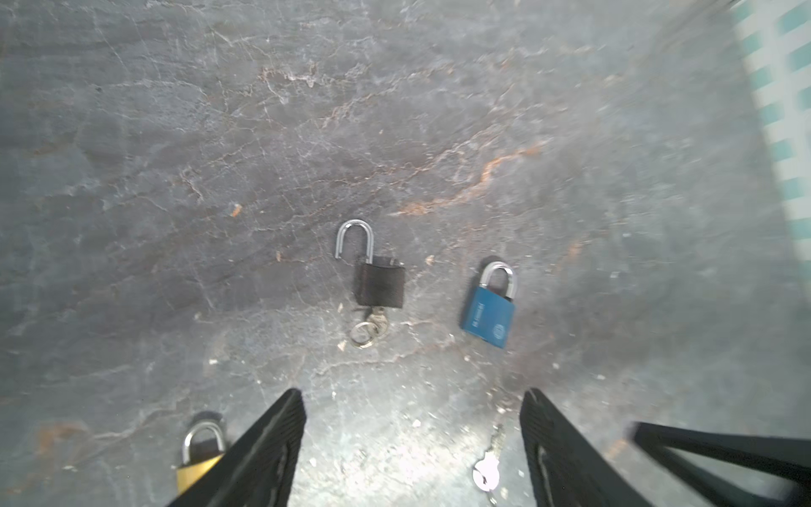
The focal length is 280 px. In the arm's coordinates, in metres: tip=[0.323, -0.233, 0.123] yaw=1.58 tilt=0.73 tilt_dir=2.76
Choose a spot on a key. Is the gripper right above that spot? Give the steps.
Key: at (371, 326)
Where the gripper would land: (355, 354)
Gap right in the image ≈ 0.010 m
Gap up in the image ≈ 0.018 m
Image right, in the arm's axes = (cos(yaw), sin(yaw)) = (cos(1.58), sin(1.58)) = (-0.009, 1.000)
Image up, in the arm's axes = (-sin(yaw), cos(yaw)) = (-1.000, -0.009)
Move = gap right × image right + gap up × image up = 0.010 × (-0.009, 1.000) + 0.018 × (-1.000, -0.009) = (-0.018, 0.010) m
Goal = tip + move = (0.323, -0.233) + (-0.018, 0.010) = (0.305, -0.223) m
Length of the move = √((-0.018)² + 0.010²) = 0.021 m
Lined up (within 0.02 m)? 0.021 ≥ 0.02, so no
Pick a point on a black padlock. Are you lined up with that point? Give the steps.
Black padlock: at (379, 281)
Where the gripper would land: (355, 354)
Gap right in the image ≈ 0.013 m
Gap up in the image ≈ 0.047 m
Image right, in the arm's axes = (cos(yaw), sin(yaw)) = (cos(1.58), sin(1.58)) = (-0.009, 1.000)
Image up, in the arm's axes = (-sin(yaw), cos(yaw)) = (-1.000, -0.009)
Move = gap right × image right + gap up × image up = 0.013 × (-0.009, 1.000) + 0.047 × (-1.000, -0.009) = (-0.047, 0.013) m
Goal = tip + move = (0.323, -0.233) + (-0.047, 0.013) = (0.276, -0.220) m
Length of the move = √((-0.047)² + 0.013²) = 0.049 m
Lined up (within 0.02 m)? 0.049 ≥ 0.02, so no
